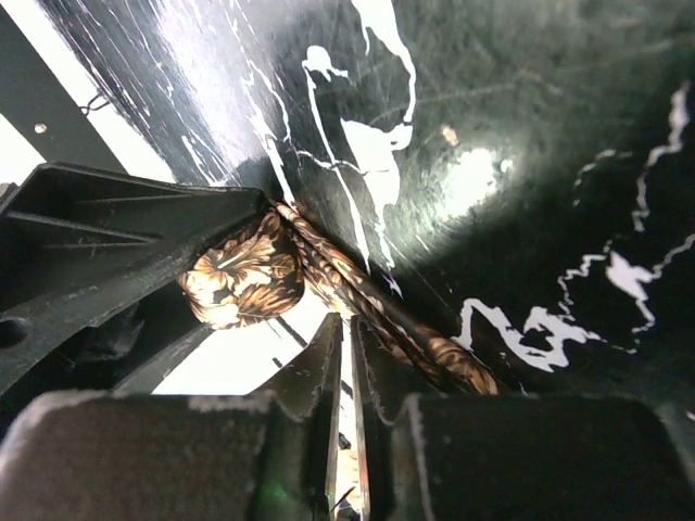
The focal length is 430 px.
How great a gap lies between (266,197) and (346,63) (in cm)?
8.8

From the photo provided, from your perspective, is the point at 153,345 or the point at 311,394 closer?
the point at 311,394

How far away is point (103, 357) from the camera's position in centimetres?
15.6

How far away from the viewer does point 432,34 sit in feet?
0.161

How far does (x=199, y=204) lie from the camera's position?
140 millimetres

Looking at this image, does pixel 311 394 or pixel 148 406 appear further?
pixel 311 394

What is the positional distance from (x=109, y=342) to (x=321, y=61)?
0.453ft

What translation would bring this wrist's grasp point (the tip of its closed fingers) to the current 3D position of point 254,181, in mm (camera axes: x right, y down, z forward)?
(-33, -49, 4)

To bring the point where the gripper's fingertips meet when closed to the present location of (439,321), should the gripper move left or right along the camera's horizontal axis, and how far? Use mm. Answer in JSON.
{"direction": "right", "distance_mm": 23}

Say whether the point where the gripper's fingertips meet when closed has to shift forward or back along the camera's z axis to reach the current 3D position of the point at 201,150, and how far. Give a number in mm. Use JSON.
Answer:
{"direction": "forward", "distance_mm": 41}

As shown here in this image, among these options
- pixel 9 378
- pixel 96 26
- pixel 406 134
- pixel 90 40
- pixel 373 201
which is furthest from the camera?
pixel 90 40

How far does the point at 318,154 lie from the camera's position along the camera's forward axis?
0.096 metres

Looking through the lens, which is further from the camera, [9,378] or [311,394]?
[9,378]

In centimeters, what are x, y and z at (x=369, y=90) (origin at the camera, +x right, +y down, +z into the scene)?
(0.3, -2.7, 6.6)

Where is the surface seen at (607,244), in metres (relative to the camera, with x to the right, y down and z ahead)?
(0.030, -0.002, 0.049)

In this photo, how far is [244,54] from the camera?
0.092 metres

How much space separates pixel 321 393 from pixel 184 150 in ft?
0.612

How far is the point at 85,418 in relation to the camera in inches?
1.32

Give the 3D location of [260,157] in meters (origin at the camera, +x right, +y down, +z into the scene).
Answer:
(-0.028, -0.033, 0.131)

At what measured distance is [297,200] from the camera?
13.0cm

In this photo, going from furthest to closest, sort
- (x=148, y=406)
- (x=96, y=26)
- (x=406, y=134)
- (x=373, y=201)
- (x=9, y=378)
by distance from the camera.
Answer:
(x=96, y=26) > (x=9, y=378) > (x=373, y=201) > (x=406, y=134) > (x=148, y=406)

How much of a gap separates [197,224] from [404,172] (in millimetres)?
85

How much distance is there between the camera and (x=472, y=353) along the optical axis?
0.100m

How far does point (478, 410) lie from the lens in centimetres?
3.4

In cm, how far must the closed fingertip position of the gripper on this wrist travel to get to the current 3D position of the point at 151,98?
14.8

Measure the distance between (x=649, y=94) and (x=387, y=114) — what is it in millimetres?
38
